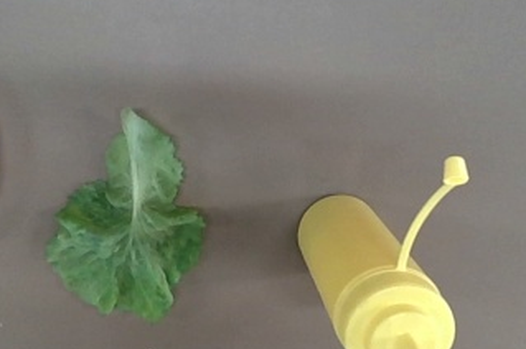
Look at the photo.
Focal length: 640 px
Which vertical edge of the picture, left or right, is furthest from the leaf?
right
If you subtract the horizontal image position of the yellow squeeze bottle at column 393, row 321 from that of the leaf, measured from the left edge, is the result positive?
no
Printing this photo line by line beginning at the top, would the yellow squeeze bottle at column 393, row 321 start printing earlier than the leaf?
no
